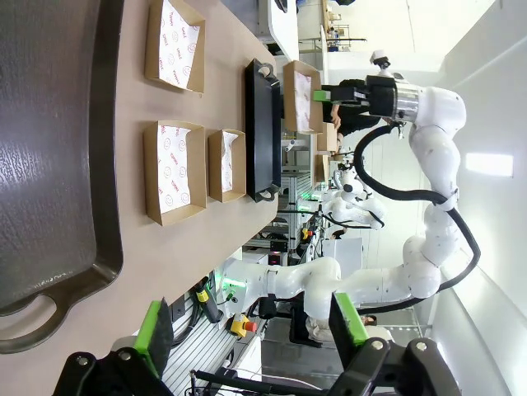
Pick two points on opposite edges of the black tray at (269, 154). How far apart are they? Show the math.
True span ≈ 41.7 cm
Edges: (262, 63), (264, 199)
Apparent span = √((264 - 262)² + (199 - 63)²) = 136 px
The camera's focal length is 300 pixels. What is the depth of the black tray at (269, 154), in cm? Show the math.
Depth = focal length × true span / apparent span = 300 × 41.7 / 136 = 92.0 cm
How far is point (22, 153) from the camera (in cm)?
20.9
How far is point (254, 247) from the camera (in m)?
2.656
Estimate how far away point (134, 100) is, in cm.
36.5
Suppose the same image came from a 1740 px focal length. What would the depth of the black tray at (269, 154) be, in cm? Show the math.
Depth = focal length × true span / apparent span = 1740 × 41.7 / 136 = 533.5 cm
